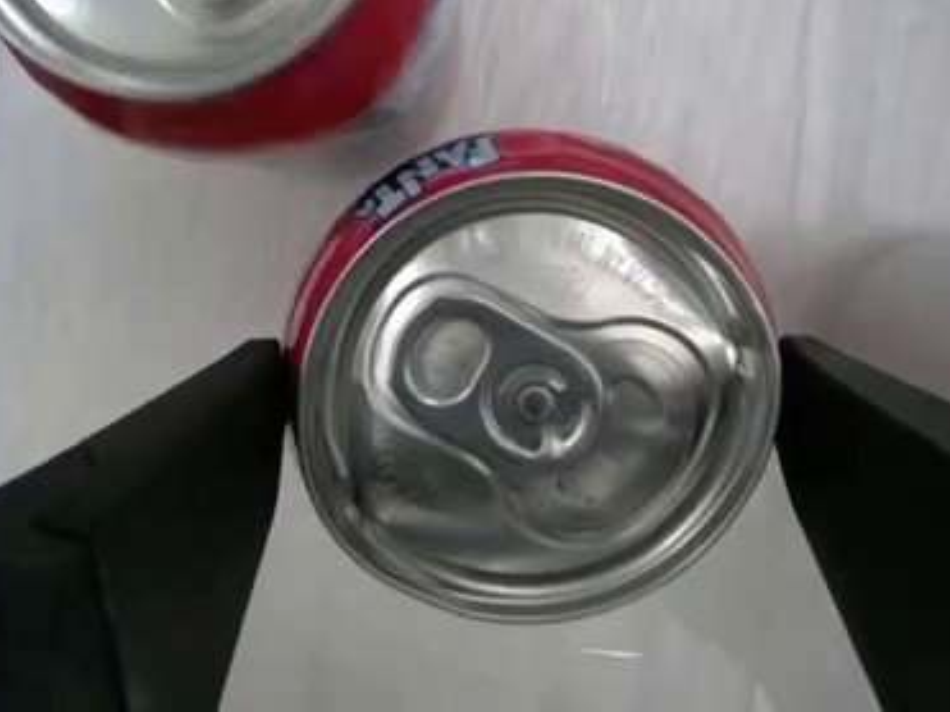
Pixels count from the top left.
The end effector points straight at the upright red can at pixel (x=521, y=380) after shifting 0.002 m left and 0.007 m up.
